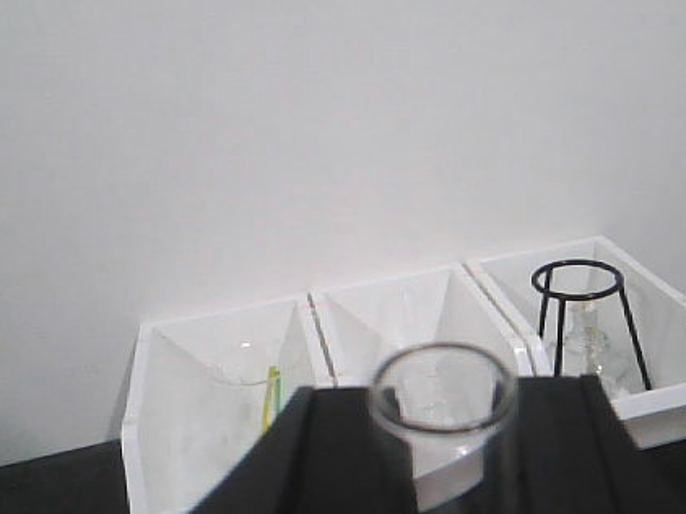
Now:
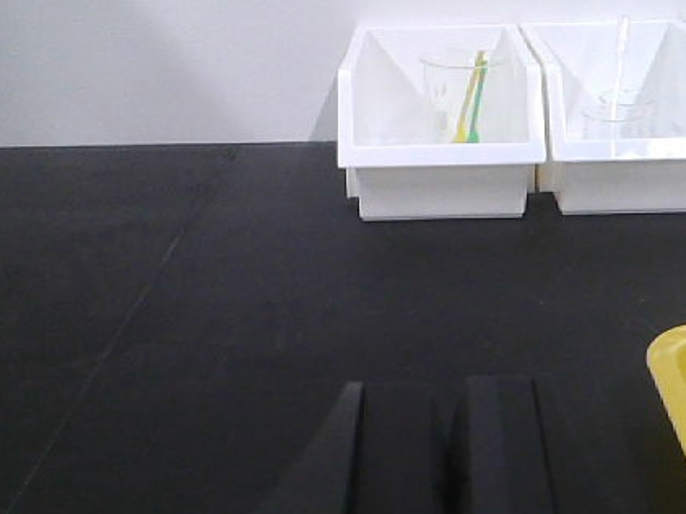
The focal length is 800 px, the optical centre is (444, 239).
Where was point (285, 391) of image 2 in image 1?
out of view
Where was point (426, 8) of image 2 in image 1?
[213, 294]
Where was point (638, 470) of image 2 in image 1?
out of view
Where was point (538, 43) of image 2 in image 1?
[330, 327]
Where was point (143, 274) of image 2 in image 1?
out of view
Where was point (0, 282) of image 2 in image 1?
out of view
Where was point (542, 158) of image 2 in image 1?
hidden
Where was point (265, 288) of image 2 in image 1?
out of view
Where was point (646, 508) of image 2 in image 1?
out of view
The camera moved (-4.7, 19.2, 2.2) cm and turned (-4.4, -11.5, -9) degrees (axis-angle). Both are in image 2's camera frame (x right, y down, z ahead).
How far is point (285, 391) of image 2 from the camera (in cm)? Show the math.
Match in image 1: out of view, so can't triangulate
Depth ≈ 43.5 cm
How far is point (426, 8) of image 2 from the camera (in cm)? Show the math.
Match in image 1: (213, 294)
Lens distortion: small
Corrected for the turn = (213, 294) rotated by (4.4, 11.5, 9) degrees = (378, 209)
Disparity in y = 209 - 8 = 201 px
Pixels from centre = 209 - 239 = -30 px
Depth = (focal length × move down - pixels from centre × move ahead) / disparity = (800 × 19.2 - (-30) × 2.2) / 201 = (15360 - (-66)) / 201 = 15426 / 201 = 76.7 cm
